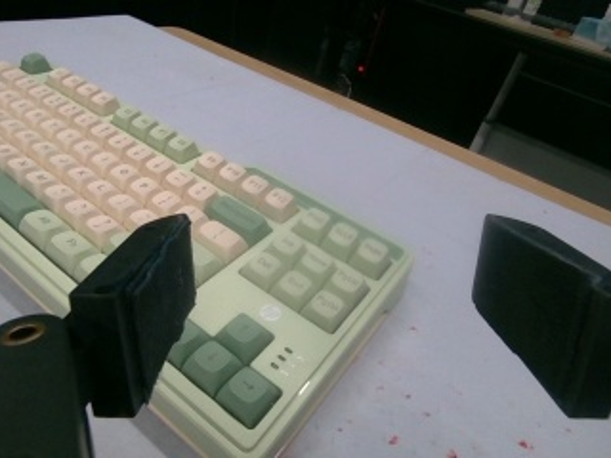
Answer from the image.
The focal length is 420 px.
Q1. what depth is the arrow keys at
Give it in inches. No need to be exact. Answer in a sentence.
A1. It's roughly 6 inches from the lens.

